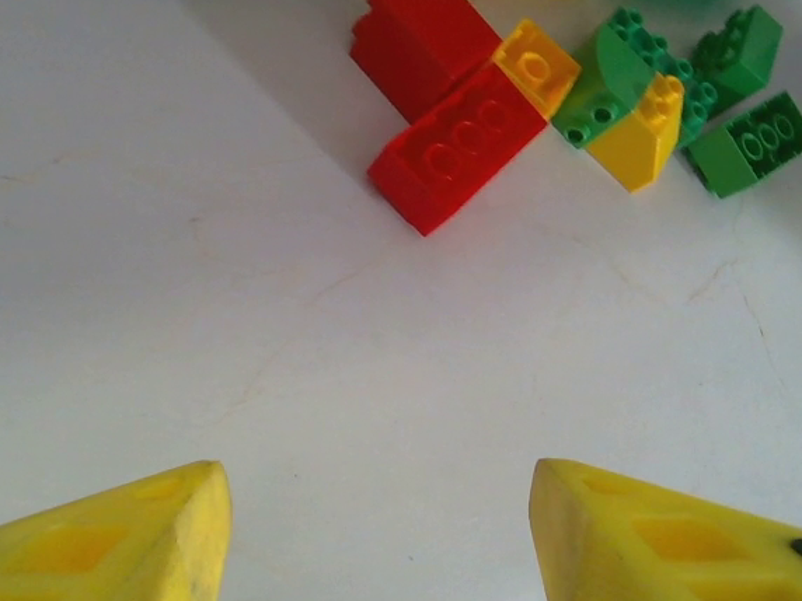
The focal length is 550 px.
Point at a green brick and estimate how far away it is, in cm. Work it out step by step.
Pixel: (745, 150)
Edges: (735, 117), (767, 175)
Size in the image = sqrt((767 - 735)^2 + (175 - 117)^2) = 66 px
Actual size ≈ 3.1 cm
Distance = focal length * actual size / size in the image = 550 * 3.1 / 66 = 25.8 cm
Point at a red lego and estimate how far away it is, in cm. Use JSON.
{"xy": [421, 39], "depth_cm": 18.5}
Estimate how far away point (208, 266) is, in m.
0.169
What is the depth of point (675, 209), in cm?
25.4
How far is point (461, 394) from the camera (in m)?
0.188
